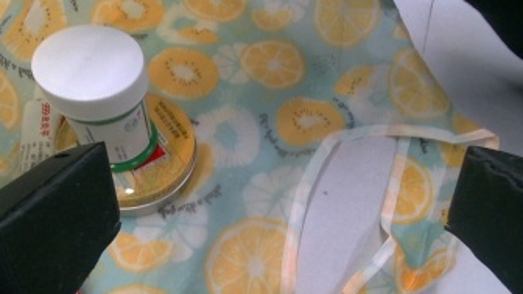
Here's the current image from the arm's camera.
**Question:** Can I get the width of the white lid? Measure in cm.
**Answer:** 3.9

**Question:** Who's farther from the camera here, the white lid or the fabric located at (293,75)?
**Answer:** fabric

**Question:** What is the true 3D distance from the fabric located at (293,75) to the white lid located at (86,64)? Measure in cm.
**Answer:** 15.4

